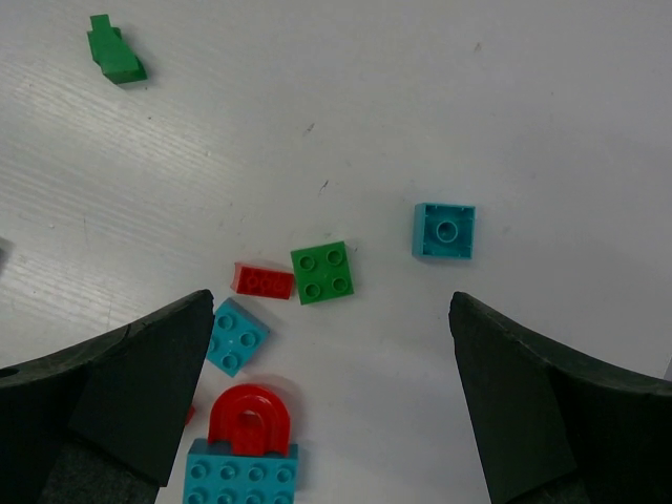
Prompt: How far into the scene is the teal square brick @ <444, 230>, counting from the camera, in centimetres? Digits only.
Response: 24.4

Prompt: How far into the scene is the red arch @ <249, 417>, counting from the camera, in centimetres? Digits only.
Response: 24.7

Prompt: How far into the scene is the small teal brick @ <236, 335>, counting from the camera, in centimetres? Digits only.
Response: 23.3

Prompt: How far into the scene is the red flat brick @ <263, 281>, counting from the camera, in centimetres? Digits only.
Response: 23.9

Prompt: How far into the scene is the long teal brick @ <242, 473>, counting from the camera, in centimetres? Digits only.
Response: 23.6

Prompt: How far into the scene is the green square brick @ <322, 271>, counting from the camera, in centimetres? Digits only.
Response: 23.8

